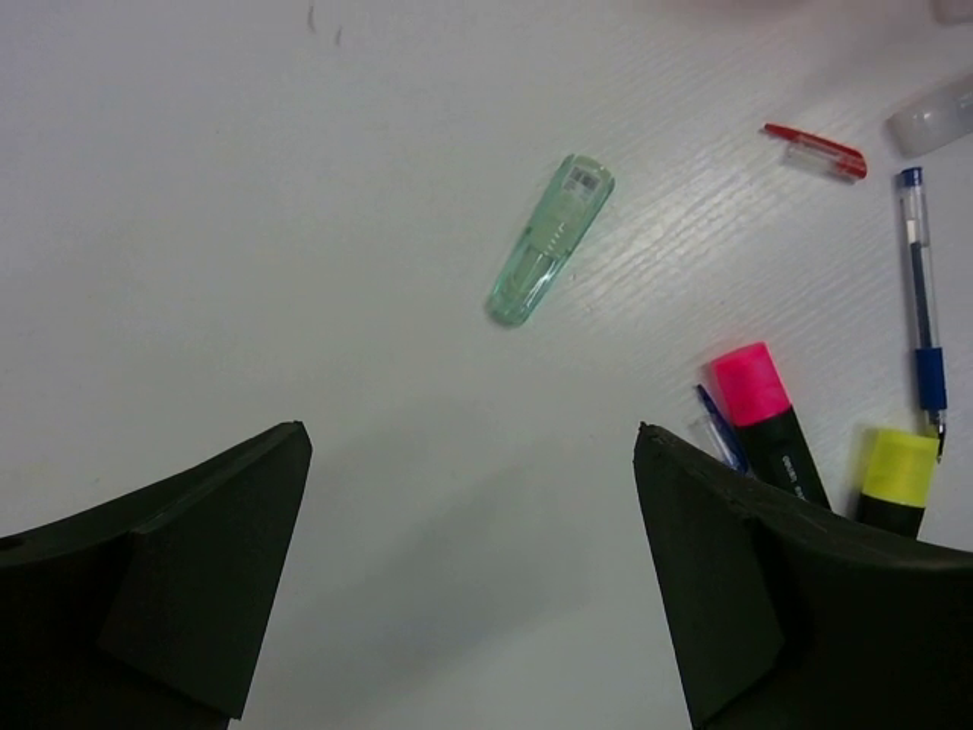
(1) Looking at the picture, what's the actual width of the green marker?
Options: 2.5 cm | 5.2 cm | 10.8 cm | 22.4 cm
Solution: 2.5 cm
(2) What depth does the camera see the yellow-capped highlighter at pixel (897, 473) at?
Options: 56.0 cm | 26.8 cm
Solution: 26.8 cm
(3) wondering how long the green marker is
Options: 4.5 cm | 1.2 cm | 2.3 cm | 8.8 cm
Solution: 8.8 cm
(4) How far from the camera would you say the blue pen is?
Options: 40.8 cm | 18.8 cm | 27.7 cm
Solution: 27.7 cm
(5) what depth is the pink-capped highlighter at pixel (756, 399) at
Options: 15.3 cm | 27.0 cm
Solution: 27.0 cm
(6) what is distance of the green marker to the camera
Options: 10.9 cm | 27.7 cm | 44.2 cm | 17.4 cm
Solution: 27.7 cm
